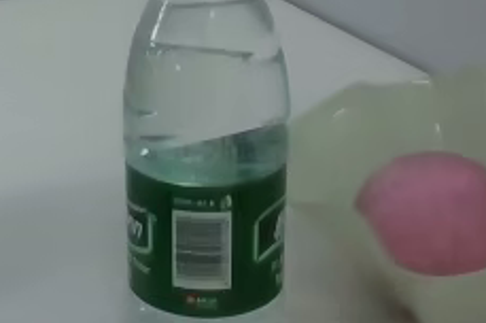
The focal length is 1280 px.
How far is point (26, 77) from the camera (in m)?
0.802
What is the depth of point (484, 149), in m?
0.603
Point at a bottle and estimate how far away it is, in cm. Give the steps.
Location: (209, 100)
Edges: (126, 131), (287, 131)
Span in the image = 287 - 126 = 161 px
Real span ≈ 5.7 cm
Distance from the camera = focal length · real span / span in the image = 1280 · 5.7 / 161 = 45.3 cm
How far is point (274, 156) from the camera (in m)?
0.456
